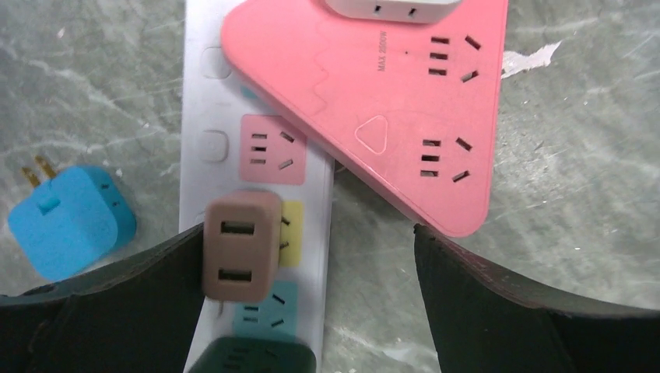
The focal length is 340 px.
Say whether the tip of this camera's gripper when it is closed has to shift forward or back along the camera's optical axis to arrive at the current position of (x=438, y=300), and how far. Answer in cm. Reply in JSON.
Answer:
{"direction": "back", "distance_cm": 3.4}

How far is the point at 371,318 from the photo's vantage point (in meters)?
0.20

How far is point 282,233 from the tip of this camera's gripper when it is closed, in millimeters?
29

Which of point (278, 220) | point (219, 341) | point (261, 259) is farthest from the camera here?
point (219, 341)

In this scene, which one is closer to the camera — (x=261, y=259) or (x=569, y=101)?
(x=261, y=259)

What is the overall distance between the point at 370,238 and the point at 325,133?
85mm

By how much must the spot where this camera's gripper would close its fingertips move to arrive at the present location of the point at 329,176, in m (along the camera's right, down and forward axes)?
(0.006, -0.023, 0.022)

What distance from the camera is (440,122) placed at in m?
0.14

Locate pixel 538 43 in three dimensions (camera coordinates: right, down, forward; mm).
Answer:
(113, -78, 179)

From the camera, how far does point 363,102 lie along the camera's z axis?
0.442 ft

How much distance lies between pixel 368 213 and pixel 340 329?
0.243 ft

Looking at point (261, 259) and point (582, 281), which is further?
point (582, 281)

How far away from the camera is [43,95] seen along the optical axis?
0.696ft

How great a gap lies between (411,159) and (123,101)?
18.0 cm

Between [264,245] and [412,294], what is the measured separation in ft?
0.36

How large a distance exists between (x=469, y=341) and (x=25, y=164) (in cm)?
27.5

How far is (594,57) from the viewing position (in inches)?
6.97

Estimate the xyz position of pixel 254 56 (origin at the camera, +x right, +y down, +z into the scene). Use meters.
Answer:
(-0.029, -0.051, 0.129)

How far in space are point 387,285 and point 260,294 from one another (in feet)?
0.31

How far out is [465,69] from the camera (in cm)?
13.8

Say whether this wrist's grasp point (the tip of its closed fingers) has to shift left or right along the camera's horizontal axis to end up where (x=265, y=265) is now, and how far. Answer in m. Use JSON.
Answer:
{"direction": "left", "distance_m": 0.018}

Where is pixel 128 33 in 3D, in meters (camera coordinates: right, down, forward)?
(-0.122, -0.095, 0.203)

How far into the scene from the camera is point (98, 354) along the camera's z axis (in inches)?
2.87

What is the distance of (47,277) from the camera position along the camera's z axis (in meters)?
0.20

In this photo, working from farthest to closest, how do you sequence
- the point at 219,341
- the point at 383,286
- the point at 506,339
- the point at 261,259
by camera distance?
the point at 383,286, the point at 219,341, the point at 261,259, the point at 506,339

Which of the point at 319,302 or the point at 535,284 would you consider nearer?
the point at 535,284

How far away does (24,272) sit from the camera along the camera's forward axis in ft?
0.74
